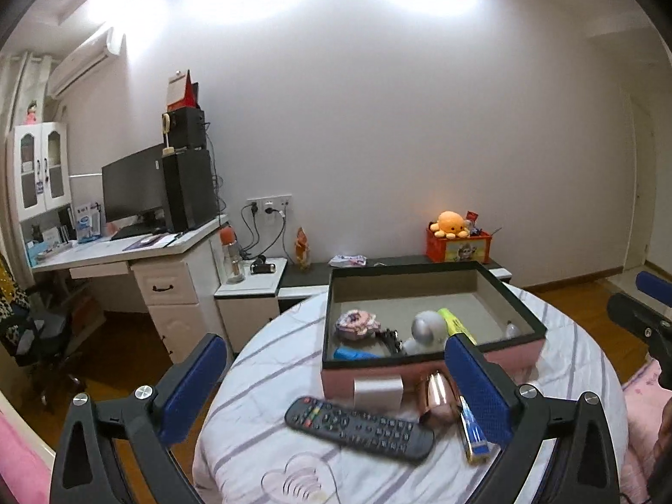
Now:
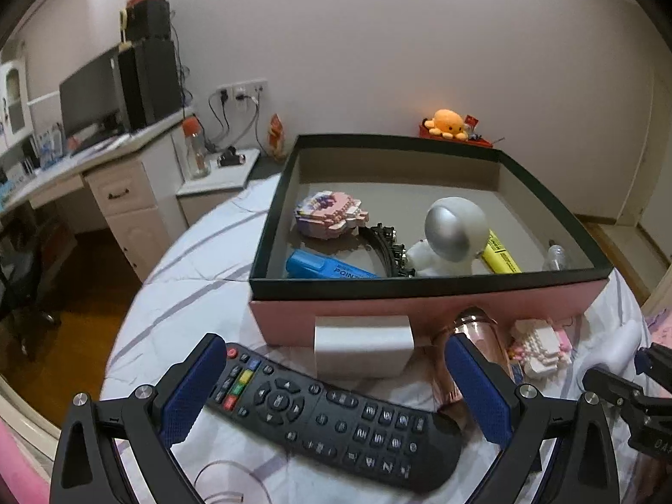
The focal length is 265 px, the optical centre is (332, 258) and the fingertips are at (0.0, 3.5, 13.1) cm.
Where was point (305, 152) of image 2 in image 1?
[337, 280]
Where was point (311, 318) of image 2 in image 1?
[351, 378]
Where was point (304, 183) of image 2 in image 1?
[337, 302]
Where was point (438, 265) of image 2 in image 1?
[420, 349]
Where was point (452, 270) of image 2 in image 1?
[428, 350]
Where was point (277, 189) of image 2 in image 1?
[327, 314]
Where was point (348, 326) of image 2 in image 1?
[370, 380]
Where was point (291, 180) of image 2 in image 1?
[331, 303]
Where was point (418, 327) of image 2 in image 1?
[406, 381]
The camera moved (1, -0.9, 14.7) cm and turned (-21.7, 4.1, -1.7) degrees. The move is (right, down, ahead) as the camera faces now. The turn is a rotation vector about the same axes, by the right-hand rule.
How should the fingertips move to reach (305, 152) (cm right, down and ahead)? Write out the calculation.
Same point in image 1: (337, 280)
Lens distortion: too large to triangulate
Estimated depth ~ 29.4 cm
Right of the camera ~ -3.2 cm
Down from the camera ~ -12.6 cm
Offset = (right, down, depth) - fingertips = (-3.2, -12.6, 29.4) - (0.0, 3.5, 13.1) = (-3.2, -16.1, 16.3) cm
Would the fingertips close on that exact spot? no
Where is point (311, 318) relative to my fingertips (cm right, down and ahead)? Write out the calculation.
Same point in image 1: (351, 378)
Lens distortion: too large to triangulate
Estimated depth ~ 13.7 cm
Right of the camera = (x - centre x) * depth / focal length = (311 - 332) * 13.7 / 265 = -1.1 cm
Down from the camera = (y - centre y) * depth / focal length = (318 - 258) * 13.7 / 265 = 3.1 cm
Offset = (right, down, depth) - fingertips = (-1.1, 3.1, 13.7) - (0.0, 3.5, 13.1) = (-1.1, -0.4, 0.6) cm
Would the fingertips close on that exact spot? maybe
